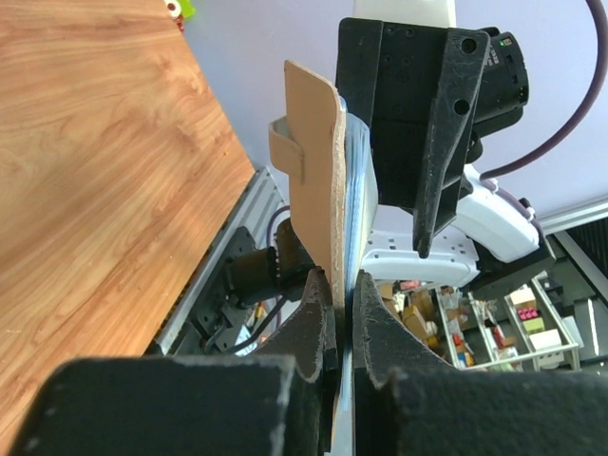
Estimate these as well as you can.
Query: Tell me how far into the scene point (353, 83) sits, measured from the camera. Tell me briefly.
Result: From the lens, point (353, 83) is about 210 mm away.
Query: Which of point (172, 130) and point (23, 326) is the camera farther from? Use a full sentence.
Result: Between point (172, 130) and point (23, 326), the object deeper in the scene is point (172, 130).
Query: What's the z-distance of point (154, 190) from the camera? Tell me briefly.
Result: The photo places point (154, 190) at a depth of 452 mm.
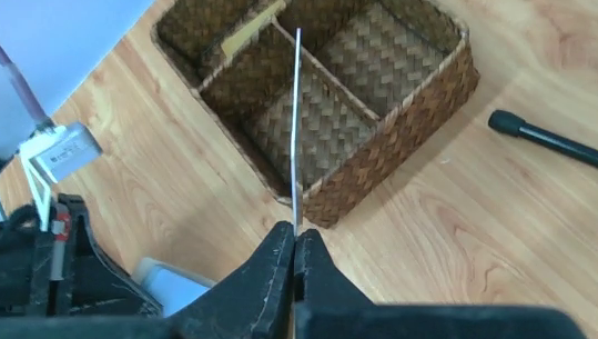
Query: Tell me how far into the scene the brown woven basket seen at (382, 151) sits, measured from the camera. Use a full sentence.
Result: From the lens, the brown woven basket seen at (382, 151) is about 368 mm away.
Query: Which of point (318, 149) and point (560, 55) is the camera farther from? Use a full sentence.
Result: Between point (318, 149) and point (560, 55), the object deeper in the scene is point (318, 149).
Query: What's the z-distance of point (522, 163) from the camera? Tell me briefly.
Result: The photo places point (522, 163) at a depth of 368 mm.
